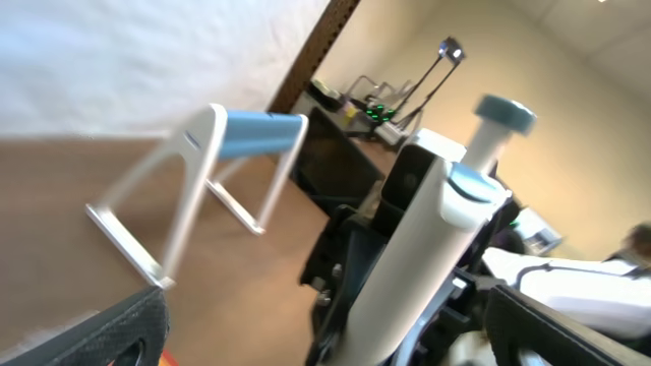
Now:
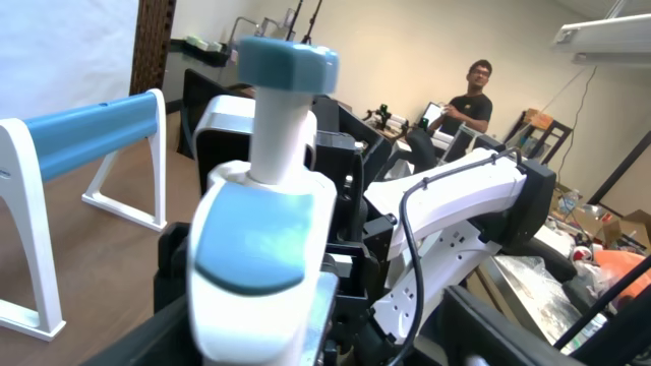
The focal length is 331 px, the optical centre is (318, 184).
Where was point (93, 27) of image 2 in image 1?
[265, 54]
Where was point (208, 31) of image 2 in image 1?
[331, 79]
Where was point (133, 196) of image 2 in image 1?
[242, 197]
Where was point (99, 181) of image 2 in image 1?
[225, 175]
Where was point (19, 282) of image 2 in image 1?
[150, 233]
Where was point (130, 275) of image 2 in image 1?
[226, 263]
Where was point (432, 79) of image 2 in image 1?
[535, 185]
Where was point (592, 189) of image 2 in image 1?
out of view
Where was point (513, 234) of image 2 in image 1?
moved
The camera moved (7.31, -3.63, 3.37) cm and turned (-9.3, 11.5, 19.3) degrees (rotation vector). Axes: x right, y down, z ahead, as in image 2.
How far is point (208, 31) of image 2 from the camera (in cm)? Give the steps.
In image 1: (331, 79)
Lens distortion: small
Without the rotation = (331, 79) rotated by (9.3, -11.5, -19.3) degrees = (215, 27)
Shift in x = 215 − 208 = 7 px, too small to triangulate
Depth ≈ 272.4 cm
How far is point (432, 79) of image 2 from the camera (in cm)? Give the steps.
In image 1: (535, 185)
Lens distortion: small
Without the rotation = (535, 185) rotated by (9.3, -11.5, -19.3) degrees = (436, 78)
Shift in x = 436 − 432 = 4 px, too small to triangulate
Depth ≈ 392.8 cm
